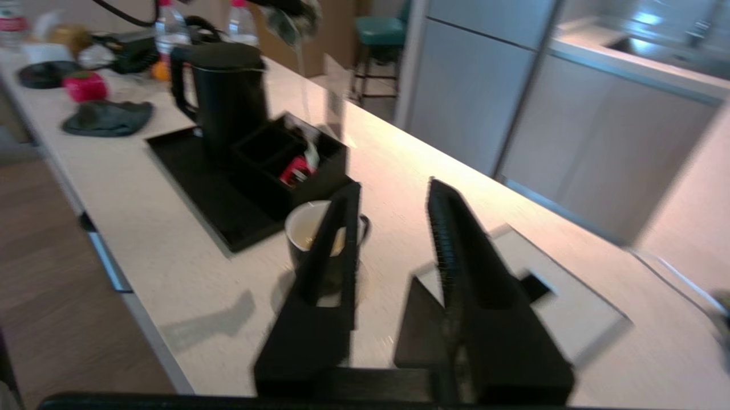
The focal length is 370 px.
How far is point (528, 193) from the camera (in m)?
1.78
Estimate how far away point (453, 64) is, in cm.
175.5
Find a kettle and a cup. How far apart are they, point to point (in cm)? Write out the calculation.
Kettle: pixel (229, 115), depth: about 61.2 cm
Cup: pixel (305, 218), depth: about 46.3 cm
Difference in the image plane: about 22.5 cm
Depth difference = 61.2 - 46.3 = 14.9 cm
Straight-line distance = sqrt(difference in the image plane^2 + depth difference^2) = sqrt(22.5^2 + 14.9^2) = 27.0 cm
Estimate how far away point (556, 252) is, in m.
0.56
